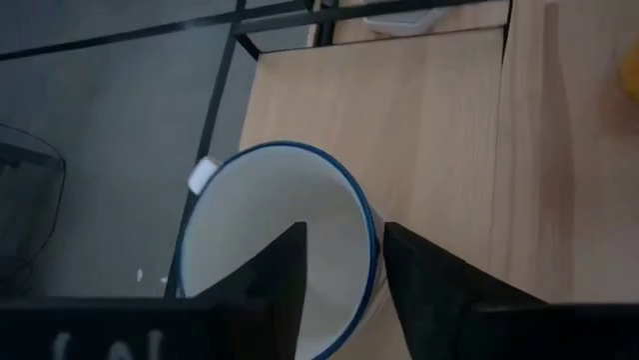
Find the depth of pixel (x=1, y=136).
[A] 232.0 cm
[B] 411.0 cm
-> A
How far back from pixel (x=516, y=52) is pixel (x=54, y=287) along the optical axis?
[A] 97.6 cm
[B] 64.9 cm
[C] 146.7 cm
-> C
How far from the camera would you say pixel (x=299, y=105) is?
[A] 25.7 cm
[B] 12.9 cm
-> A
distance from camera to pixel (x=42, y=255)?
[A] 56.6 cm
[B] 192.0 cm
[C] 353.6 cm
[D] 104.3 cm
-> B
